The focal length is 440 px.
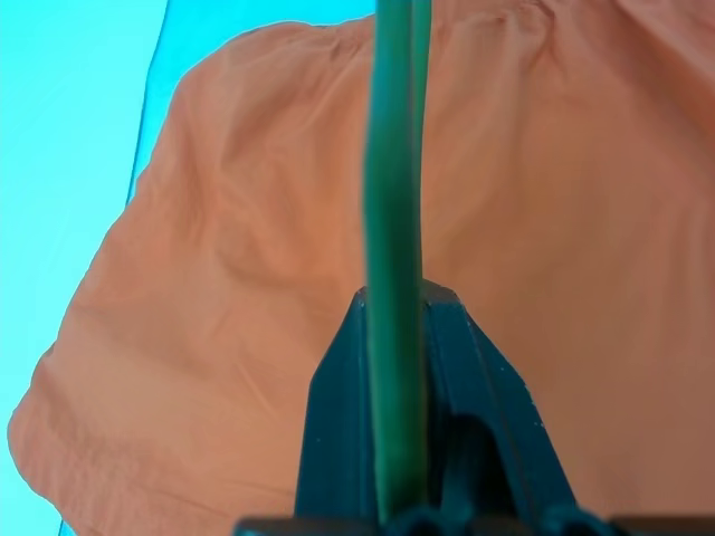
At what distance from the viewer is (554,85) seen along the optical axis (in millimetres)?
221

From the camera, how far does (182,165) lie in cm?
29.1

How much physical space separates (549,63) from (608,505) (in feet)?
0.667

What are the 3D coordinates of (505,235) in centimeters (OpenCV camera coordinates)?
(7.0, -1.6, 20.7)

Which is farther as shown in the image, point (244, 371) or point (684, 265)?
point (244, 371)

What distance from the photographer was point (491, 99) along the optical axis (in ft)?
0.742

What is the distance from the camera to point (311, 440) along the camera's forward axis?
2.43 inches

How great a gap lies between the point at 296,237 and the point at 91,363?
15.1cm

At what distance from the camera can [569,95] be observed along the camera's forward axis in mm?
217

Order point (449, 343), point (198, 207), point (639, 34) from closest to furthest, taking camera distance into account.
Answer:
1. point (449, 343)
2. point (639, 34)
3. point (198, 207)

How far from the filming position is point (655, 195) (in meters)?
0.189

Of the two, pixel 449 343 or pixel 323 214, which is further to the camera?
pixel 323 214

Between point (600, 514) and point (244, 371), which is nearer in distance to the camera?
point (600, 514)

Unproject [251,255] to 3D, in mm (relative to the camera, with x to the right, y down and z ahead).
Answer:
(-60, -8, 257)

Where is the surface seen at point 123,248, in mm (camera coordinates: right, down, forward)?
(-154, -14, 292)

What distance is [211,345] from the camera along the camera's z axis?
0.810ft

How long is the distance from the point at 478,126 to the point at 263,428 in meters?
0.187

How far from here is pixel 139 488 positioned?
0.240 m

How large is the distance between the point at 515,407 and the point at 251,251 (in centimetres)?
21.3

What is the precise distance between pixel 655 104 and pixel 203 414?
0.267m

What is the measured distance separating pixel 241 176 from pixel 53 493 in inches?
8.35

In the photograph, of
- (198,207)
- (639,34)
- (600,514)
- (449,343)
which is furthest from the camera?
(198,207)

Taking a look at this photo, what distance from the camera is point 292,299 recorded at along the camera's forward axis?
0.238 m
